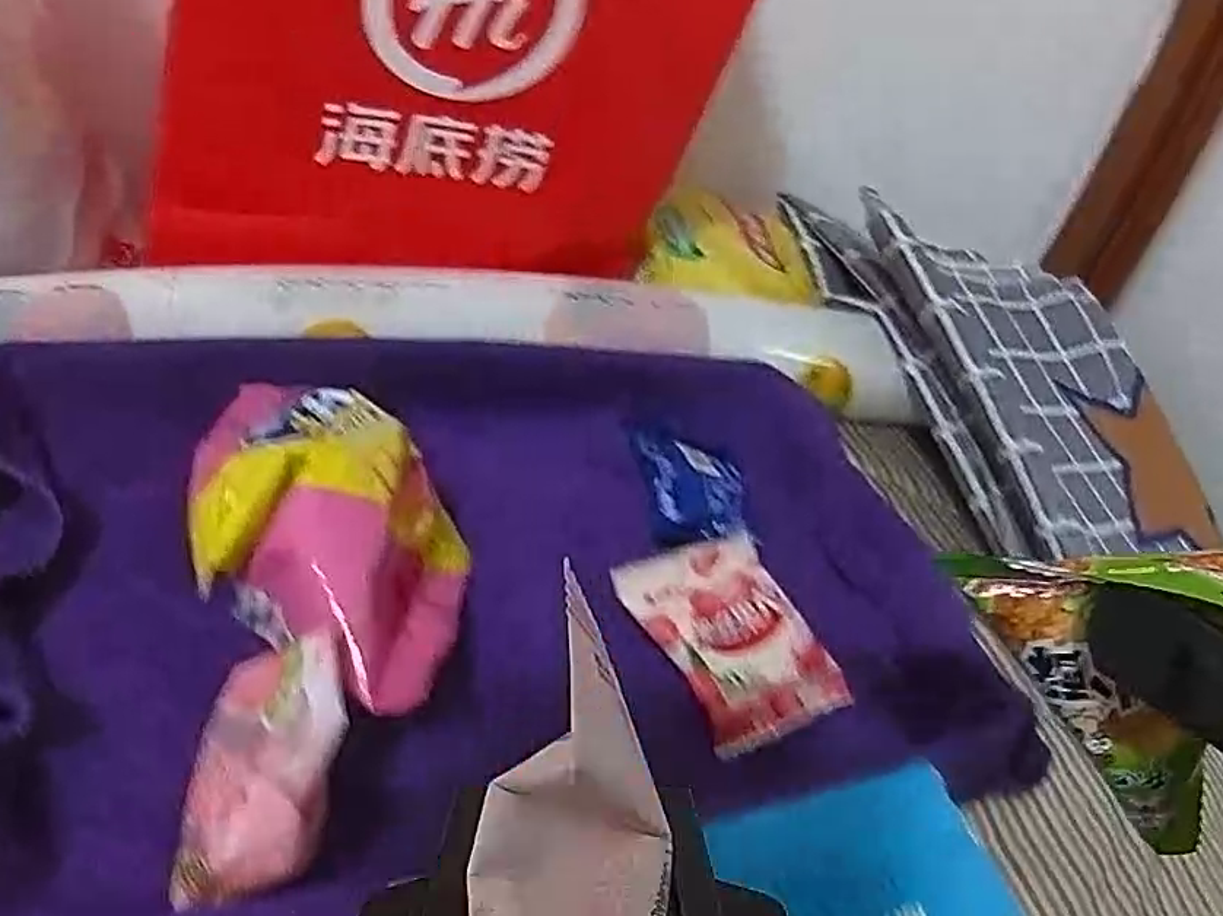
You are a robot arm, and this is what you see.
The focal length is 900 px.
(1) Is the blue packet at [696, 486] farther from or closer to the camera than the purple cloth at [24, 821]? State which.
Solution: farther
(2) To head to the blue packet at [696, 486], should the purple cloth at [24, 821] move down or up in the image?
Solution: up
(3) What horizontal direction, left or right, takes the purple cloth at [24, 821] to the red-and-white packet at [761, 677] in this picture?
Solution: right
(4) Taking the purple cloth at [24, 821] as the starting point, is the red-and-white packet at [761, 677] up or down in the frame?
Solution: up
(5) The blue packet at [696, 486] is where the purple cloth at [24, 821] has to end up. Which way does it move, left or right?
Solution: right
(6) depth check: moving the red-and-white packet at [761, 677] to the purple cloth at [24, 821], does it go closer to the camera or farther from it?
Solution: closer
